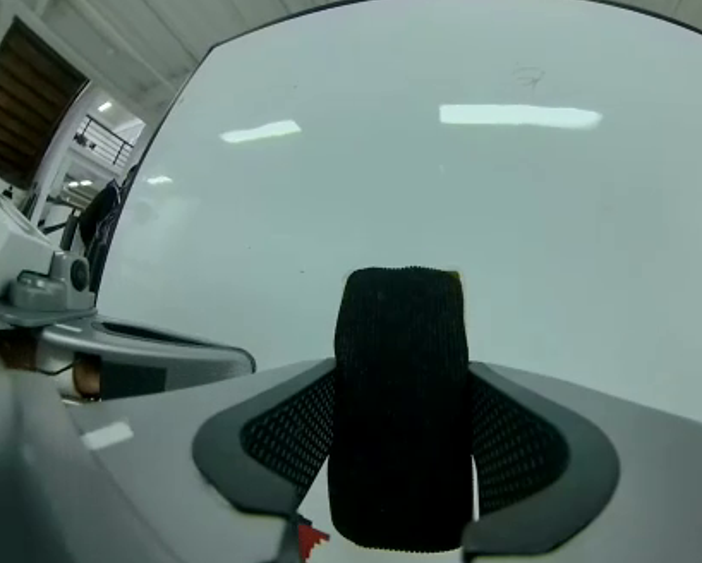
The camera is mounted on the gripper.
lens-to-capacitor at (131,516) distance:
No capacitor in this image.
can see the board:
Yes.
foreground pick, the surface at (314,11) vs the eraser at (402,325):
The eraser at (402,325).
